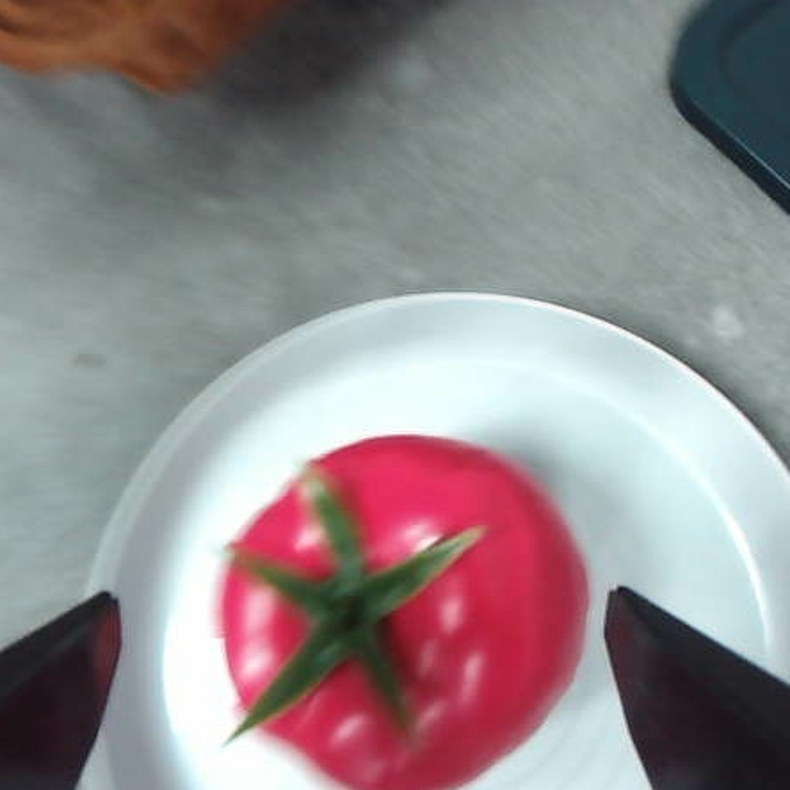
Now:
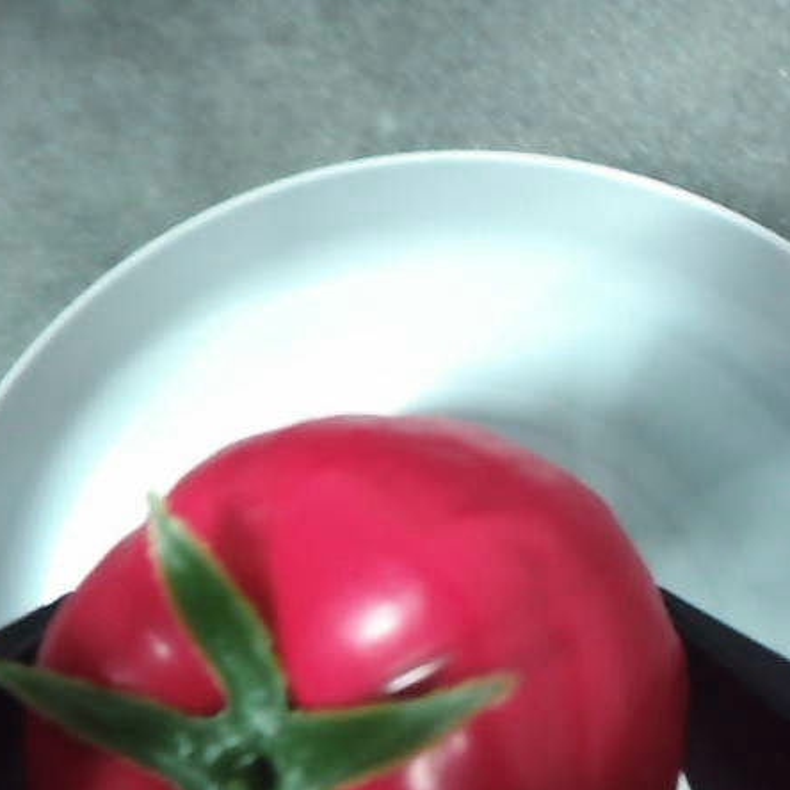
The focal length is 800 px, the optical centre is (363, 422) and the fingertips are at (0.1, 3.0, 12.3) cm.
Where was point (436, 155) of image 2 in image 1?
[443, 295]
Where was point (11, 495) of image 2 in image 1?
[169, 508]
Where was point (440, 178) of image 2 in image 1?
[446, 309]
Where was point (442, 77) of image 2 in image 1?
[447, 247]
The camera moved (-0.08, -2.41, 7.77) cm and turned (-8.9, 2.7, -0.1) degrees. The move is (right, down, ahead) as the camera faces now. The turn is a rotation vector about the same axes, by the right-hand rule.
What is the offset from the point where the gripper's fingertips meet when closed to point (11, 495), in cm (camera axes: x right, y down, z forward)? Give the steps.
In image 1: (169, 508)
Lens distortion: small
Without the rotation = (169, 508) rotated by (8.9, -2.7, 0.1) degrees = (129, 383)
Disparity in x = 129 - 11 = 118 px
Pixels from centre = 129 - 363 = -234 px
Depth = (focal length * move right - pixels from centre * move ahead) / disparity = (800 * (-0.08) - (-234) * 7.77) / 118 = (-64 - (-1818.18)) / 118 = 1754.18 / 118 = 14.9 cm
Right of the camera = (x - centre x) * depth / focal length = (11 - 363) * 14.9 / 800 = -6.6 cm
Down from the camera = (y - centre y) * depth / focal length = (495 - 422) * 14.9 / 800 = 1.4 cm
From the fingertips = (right, down, depth) - fingertips = (-6.6, 1.4, 14.9) - (0.1, 3.0, 12.3) = (-6.7, -1.6, 2.6) cm
Would closing now pinch that exact spot? no
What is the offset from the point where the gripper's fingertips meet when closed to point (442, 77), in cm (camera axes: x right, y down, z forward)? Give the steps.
In image 1: (447, 247)
Lens distortion: small, but there's too little parallax to triangulate reliably
Depth: about 15.2 cm
Right of the camera = (x - centre x) * depth / focal length = (442 - 363) * 15.2 / 800 = 1.5 cm
Down from the camera = (y - centre y) * depth / focal length = (77 - 422) * 15.2 / 800 = -6.6 cm
From the fingertips = (right, down, depth) - fingertips = (1.5, -6.6, 15.2) - (0.1, 3.0, 12.3) = (1.4, -9.6, 2.9) cm
Would closing now pinch that exact spot? no
